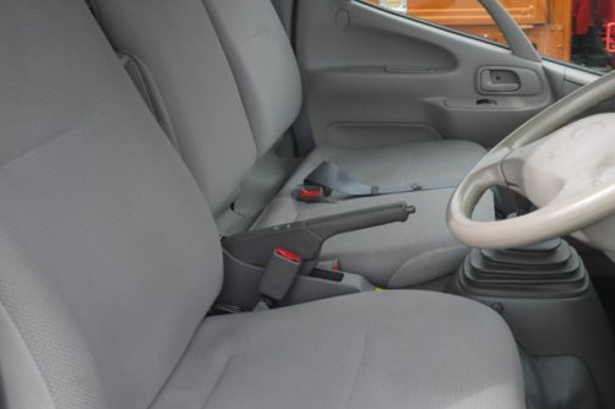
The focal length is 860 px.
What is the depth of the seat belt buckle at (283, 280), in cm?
128.0
